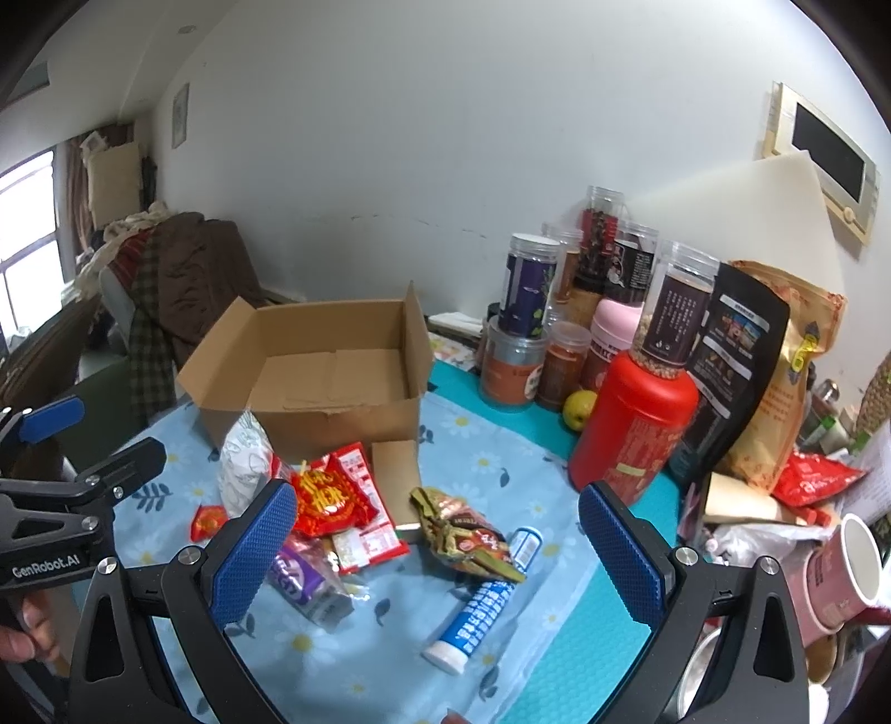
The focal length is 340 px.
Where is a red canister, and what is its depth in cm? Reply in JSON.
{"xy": [628, 433], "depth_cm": 27.6}
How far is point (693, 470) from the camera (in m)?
0.32
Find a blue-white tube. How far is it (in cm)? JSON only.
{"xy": [474, 617], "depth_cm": 20.9}
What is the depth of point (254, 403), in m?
0.42
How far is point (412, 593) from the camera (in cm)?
24.4
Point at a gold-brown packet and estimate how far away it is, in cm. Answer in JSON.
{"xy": [461, 529], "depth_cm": 23.3}
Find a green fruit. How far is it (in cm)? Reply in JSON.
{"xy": [579, 410], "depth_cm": 40.9}
